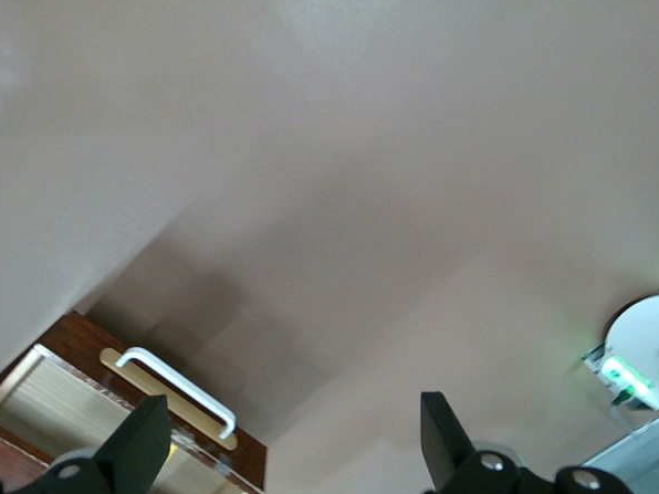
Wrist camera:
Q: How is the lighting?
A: The lighting is soft and fairly dim, with diffuse shadows across the pale surface.
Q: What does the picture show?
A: A wrist or gripper camera view of a mostly bare, pale surface, with a wooden piece bearing a white handle at the lower left, dark gripper fingers along the bottom, and a white device with a green light at the right.
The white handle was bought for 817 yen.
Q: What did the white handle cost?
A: The white handle cost 817 yen.
Q: Could you estimate how far the drawer handle near (x=184, y=384) is from the camera?
A: Roughly 51.5 cm.
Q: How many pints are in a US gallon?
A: There are 8 US pints in a US gallon.
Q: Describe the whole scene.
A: Most of the view is a plain, pale grey-beige surface with soft shadows. A dark brown wooden piece with a white handle sits at the lower left, and a rounded white device glowing green is at the right edge. Two black gripper fingers reach in from the bottom.
Q: Please determine how far apart the point at (x=398, y=66) and the drawer handle near (x=184, y=384) are.
A: Roughly 47.2 cm.
Q: How far into the scene is the point at (x=112, y=143), counting from the camera?
A: Roughly 55.3 cm.
